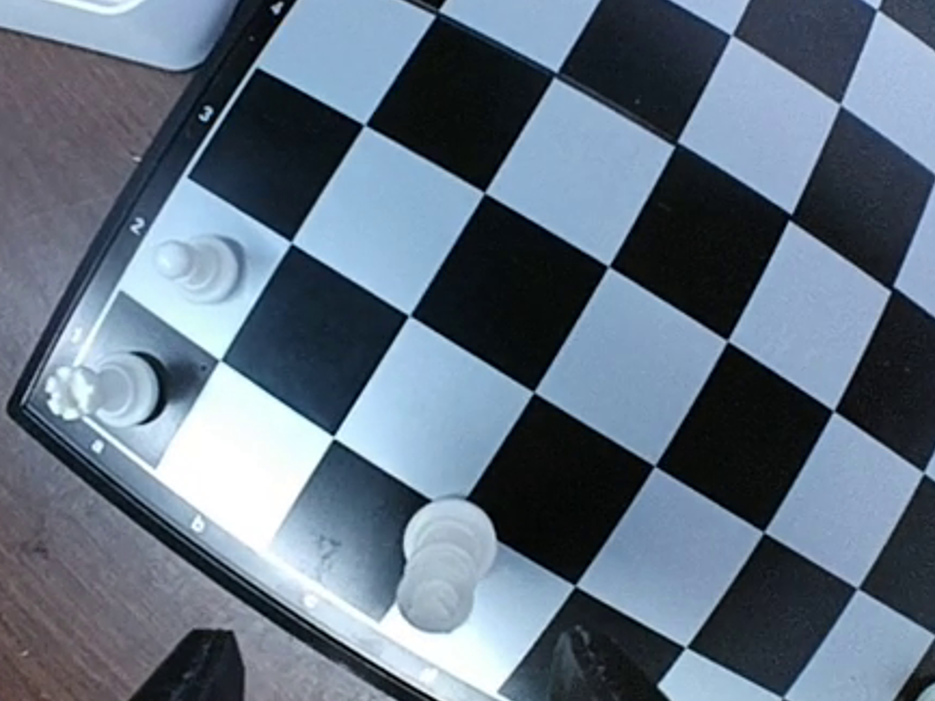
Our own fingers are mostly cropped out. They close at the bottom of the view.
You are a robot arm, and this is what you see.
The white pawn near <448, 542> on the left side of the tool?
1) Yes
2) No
2) No

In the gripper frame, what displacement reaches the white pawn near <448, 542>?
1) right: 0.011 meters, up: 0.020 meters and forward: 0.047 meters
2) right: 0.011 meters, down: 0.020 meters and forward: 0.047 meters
2) right: 0.011 meters, down: 0.020 meters and forward: 0.047 meters

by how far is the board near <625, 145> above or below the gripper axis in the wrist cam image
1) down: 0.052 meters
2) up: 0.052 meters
2) up: 0.052 meters

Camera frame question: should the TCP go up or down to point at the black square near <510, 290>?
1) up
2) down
1) up

